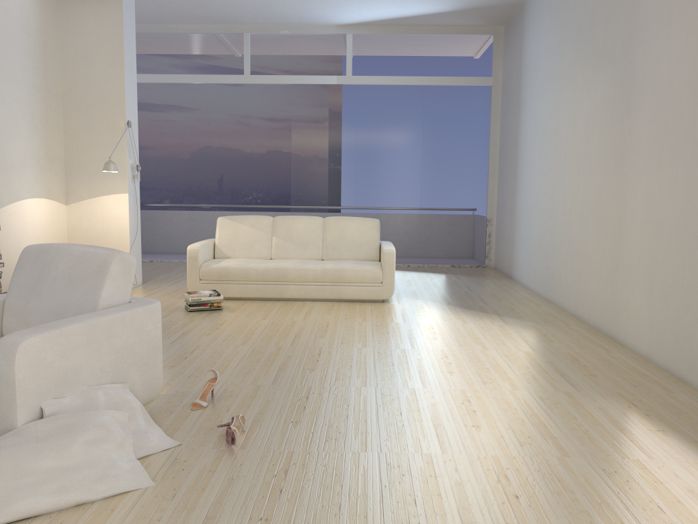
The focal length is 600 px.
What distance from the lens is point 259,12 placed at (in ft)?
27.4

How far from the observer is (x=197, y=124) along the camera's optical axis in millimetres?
13860

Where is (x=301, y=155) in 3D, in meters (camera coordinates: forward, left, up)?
(9.25, 0.72, 1.62)

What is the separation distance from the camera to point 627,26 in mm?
4654

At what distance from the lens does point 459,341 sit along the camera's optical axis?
4680 millimetres

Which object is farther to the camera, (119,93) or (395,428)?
(119,93)

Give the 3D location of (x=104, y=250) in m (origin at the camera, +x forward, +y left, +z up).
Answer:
(2.95, 1.19, 0.06)

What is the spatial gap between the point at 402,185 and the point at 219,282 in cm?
393

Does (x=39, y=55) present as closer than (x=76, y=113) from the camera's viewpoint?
Yes

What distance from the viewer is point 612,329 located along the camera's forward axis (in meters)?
4.84

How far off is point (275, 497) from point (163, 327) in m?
3.04

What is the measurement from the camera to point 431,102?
29.9 feet

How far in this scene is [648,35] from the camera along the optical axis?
14.1 feet

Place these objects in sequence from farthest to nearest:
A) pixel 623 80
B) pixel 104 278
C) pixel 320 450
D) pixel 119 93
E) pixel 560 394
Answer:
pixel 119 93 → pixel 623 80 → pixel 560 394 → pixel 104 278 → pixel 320 450

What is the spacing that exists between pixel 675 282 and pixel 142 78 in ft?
26.1

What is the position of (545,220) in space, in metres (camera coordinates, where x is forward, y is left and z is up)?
(6.68, -2.17, 0.46)

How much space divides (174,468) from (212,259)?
4344 millimetres

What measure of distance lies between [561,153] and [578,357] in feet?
8.76

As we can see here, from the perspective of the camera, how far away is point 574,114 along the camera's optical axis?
5797 millimetres

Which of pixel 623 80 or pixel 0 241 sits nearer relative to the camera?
pixel 623 80

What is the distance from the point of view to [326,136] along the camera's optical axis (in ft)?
30.2

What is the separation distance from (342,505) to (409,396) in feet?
4.12

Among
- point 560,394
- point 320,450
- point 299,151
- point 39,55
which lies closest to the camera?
point 320,450
